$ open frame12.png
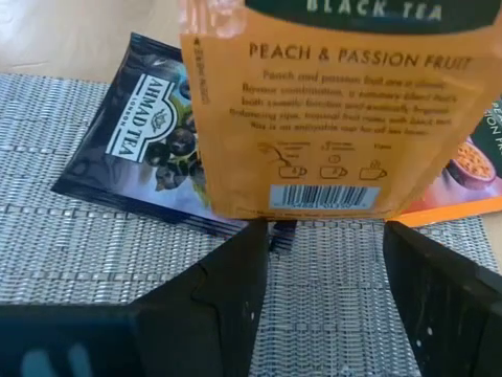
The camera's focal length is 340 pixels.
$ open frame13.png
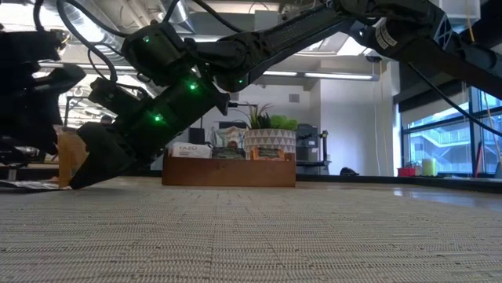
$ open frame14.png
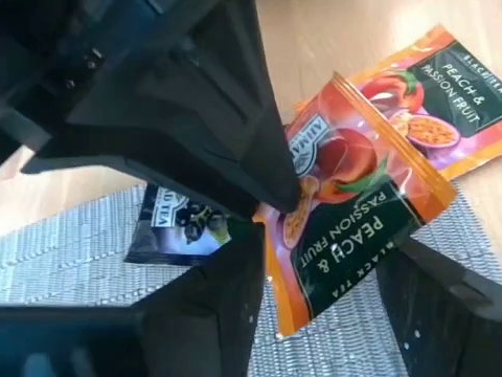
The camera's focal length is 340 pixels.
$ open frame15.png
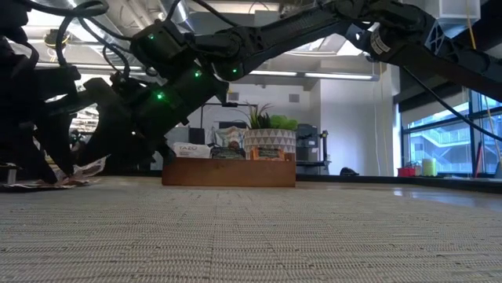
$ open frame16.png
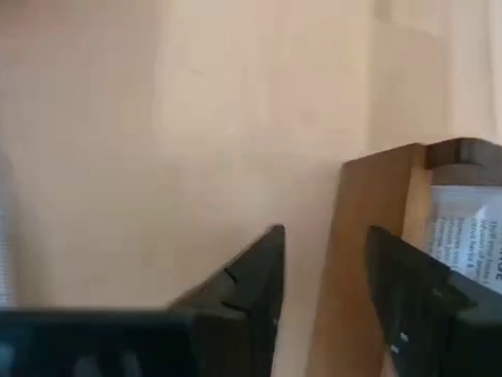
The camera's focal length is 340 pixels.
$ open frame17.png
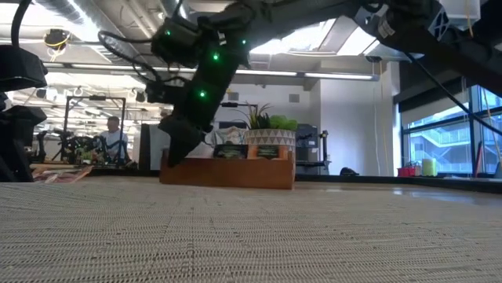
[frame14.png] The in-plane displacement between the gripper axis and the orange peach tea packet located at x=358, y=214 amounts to 0.4 in right and 0.5 in up.
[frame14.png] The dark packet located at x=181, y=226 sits 2.9 in from the gripper's fingertips.
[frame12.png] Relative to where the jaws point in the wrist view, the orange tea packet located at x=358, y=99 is 1.9 in up.
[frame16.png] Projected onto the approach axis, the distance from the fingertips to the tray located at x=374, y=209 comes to 0.4 in.
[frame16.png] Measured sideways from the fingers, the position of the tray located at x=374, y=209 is 0.7 in right.
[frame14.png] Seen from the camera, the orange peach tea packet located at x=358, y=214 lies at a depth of 4.0 in.
